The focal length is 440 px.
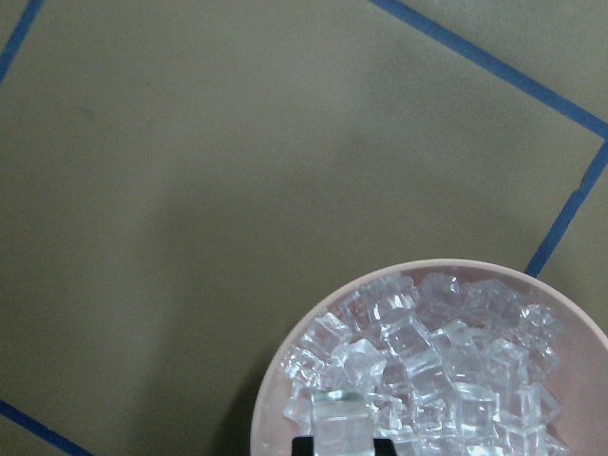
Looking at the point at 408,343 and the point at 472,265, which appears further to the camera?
the point at 408,343

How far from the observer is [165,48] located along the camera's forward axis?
31.4 centimetres

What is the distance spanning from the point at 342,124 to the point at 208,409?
232 mm

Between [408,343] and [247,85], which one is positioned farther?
[247,85]

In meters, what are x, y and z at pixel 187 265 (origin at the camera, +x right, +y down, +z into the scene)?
(-0.086, 0.029, 0.323)

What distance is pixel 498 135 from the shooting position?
1.016ft

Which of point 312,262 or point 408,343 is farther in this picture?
point 312,262

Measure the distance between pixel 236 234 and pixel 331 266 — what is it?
7.3 centimetres

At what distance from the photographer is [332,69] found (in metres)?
0.311

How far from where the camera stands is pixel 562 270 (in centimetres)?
31.4

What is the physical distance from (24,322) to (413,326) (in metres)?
0.285

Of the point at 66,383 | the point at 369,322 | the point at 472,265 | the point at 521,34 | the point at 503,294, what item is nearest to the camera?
the point at 472,265

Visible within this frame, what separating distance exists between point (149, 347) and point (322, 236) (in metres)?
0.153

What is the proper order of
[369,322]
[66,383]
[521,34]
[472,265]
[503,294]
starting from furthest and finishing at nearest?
[66,383]
[521,34]
[369,322]
[503,294]
[472,265]

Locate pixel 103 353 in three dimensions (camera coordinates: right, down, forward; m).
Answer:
(-0.152, 0.096, 0.329)

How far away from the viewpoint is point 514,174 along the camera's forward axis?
1.020ft

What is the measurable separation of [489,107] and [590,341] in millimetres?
166

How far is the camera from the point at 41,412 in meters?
0.332

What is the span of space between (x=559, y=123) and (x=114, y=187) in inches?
12.64

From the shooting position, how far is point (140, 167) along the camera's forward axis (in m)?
0.320

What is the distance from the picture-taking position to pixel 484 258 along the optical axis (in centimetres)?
31.5

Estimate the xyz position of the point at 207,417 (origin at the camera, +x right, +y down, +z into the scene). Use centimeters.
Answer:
(-7.3, 14.3, 32.9)

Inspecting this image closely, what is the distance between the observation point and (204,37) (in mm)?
313
